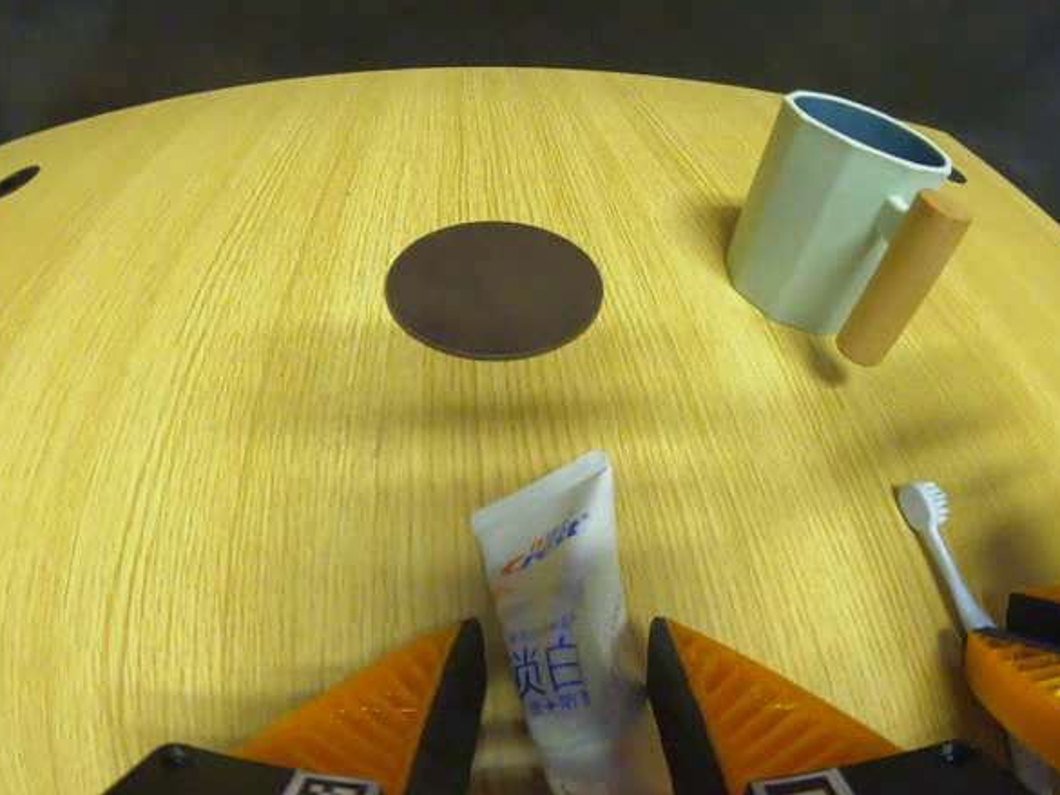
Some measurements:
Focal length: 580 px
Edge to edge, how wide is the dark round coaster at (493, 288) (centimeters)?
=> I'd estimate 9.6 centimeters.
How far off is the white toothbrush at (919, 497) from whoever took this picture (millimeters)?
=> Its depth is about 191 millimeters.
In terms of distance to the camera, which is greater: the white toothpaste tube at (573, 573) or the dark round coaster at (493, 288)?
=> Farther: the dark round coaster
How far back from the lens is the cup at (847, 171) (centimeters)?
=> Its depth is about 19.1 centimeters.
